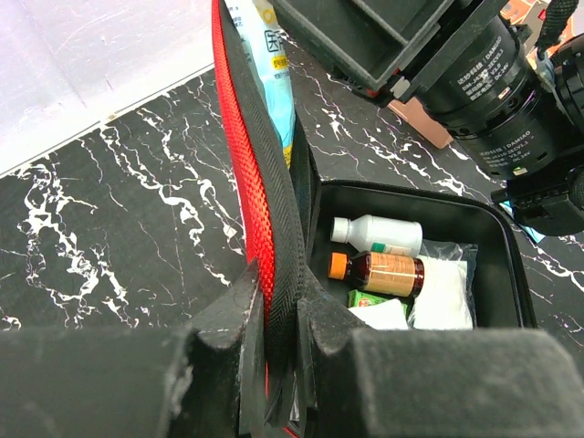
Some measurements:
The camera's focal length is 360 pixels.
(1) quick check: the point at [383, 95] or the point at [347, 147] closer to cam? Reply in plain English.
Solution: the point at [383, 95]
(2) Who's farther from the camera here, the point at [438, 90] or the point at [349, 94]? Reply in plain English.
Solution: The farther one is the point at [349, 94].
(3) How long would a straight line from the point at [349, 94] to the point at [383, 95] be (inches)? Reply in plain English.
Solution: Approximately 15.7 in.
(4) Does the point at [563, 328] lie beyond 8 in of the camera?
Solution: Yes.
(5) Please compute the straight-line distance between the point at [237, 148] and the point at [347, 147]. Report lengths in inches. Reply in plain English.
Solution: My estimate is 16.8 in.
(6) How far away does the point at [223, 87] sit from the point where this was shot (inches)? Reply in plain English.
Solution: Estimated at 5.0 in.
